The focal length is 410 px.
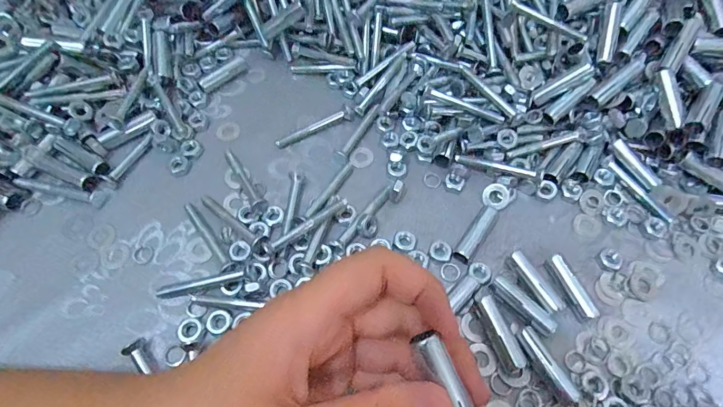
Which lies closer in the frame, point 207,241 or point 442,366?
point 442,366

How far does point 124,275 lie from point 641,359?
288 millimetres

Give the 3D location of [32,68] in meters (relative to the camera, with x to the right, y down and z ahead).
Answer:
(-0.220, -0.091, 0.274)

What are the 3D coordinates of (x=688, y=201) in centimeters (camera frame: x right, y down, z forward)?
(20.6, -0.1, 25.7)

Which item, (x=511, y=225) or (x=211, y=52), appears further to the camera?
(x=211, y=52)

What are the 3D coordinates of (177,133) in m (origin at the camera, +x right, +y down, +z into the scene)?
(-0.125, -0.048, 0.278)

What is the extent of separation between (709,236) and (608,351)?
10.7cm

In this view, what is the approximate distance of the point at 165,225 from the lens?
9.87 inches

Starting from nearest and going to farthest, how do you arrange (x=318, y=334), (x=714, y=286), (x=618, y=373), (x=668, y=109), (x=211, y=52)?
(x=318, y=334), (x=618, y=373), (x=714, y=286), (x=668, y=109), (x=211, y=52)

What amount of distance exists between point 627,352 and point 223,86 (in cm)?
31.3

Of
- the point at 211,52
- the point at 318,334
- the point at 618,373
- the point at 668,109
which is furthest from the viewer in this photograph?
the point at 211,52

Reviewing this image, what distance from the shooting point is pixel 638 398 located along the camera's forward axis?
0.672 ft

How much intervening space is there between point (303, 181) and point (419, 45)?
0.138 metres

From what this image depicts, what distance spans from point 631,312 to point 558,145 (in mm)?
113

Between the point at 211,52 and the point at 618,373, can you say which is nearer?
the point at 618,373

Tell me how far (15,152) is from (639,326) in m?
0.389

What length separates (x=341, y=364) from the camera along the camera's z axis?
163mm

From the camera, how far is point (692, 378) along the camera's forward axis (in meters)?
0.213

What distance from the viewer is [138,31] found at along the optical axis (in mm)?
307

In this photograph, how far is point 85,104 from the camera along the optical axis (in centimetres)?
27.7

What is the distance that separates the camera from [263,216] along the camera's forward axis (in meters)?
0.251

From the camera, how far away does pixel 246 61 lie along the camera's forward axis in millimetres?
322

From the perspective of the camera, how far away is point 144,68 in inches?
11.75
